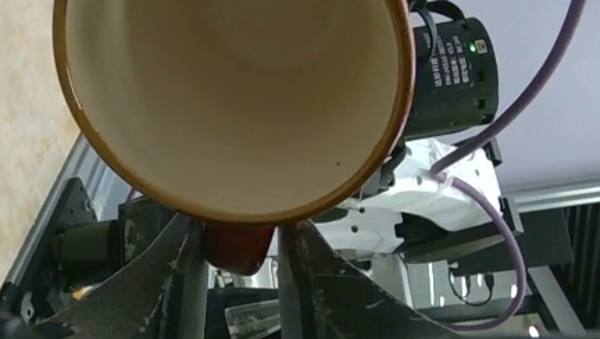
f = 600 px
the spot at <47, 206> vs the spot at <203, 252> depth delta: 457 mm
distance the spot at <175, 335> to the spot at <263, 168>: 37 mm
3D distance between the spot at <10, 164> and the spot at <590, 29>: 702 mm
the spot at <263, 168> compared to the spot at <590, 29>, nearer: the spot at <263, 168>
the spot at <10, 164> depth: 524 mm
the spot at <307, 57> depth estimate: 128 mm
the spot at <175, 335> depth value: 102 mm
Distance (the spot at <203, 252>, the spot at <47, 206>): 513 mm
